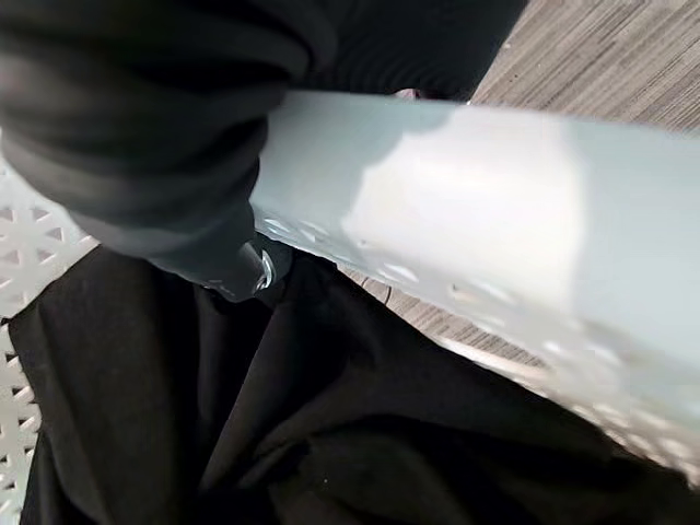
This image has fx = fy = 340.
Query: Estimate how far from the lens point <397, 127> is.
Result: about 6.3 centimetres
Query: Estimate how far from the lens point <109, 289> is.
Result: about 11.5 centimetres
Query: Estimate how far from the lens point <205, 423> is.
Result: about 10.8 centimetres
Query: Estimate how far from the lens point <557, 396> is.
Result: about 8.0 centimetres
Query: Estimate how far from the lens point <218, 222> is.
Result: about 7.7 centimetres
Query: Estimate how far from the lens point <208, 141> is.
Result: about 6.1 centimetres
